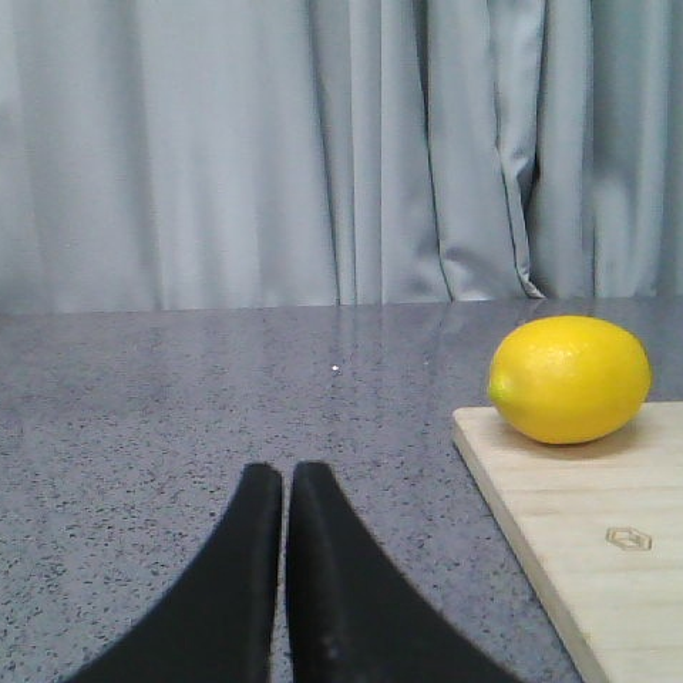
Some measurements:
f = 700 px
the lemon @ (568, 376) left or right of hand - Right
